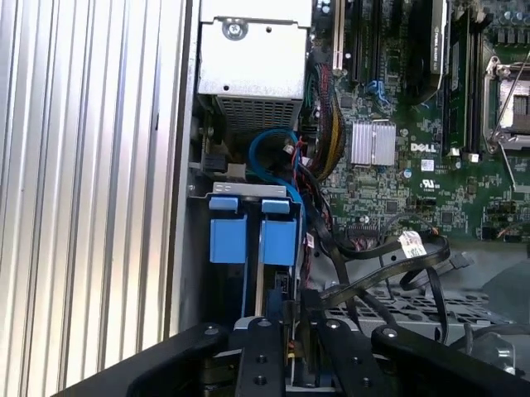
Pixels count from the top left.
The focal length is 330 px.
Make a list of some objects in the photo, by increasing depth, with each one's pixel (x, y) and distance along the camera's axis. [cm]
- black cable: [332, 299]; 18.6 cm
- black cable: [469, 336]; 20.9 cm
- black cable: [510, 329]; 21.7 cm
- black cable: [317, 222]; 23.6 cm
- multicolored wire bundle: [331, 141]; 25.8 cm
- blue cable: [259, 171]; 26.0 cm
- black cable: [317, 197]; 26.1 cm
- black cable: [436, 284]; 26.3 cm
- black graphics card: [428, 19]; 27.6 cm
- silver heat sink: [373, 142]; 32.7 cm
- black cable: [399, 216]; 33.1 cm
- green motherboard: [464, 198]; 33.4 cm

